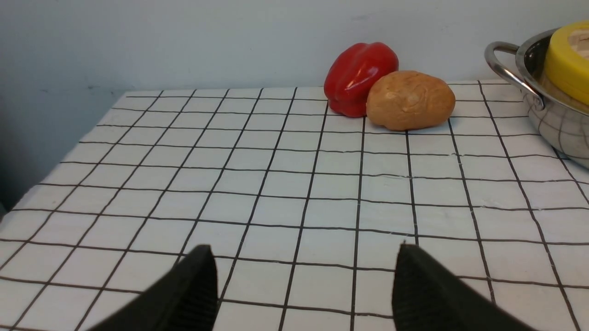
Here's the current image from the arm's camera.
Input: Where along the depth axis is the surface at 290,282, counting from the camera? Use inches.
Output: 12.0 in
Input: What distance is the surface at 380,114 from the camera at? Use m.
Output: 0.442 m
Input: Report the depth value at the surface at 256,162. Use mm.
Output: 431 mm
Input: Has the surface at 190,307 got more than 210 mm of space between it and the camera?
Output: nope
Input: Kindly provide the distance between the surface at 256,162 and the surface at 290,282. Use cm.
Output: 15.9 cm
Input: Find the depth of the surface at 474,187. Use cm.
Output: 37.5 cm
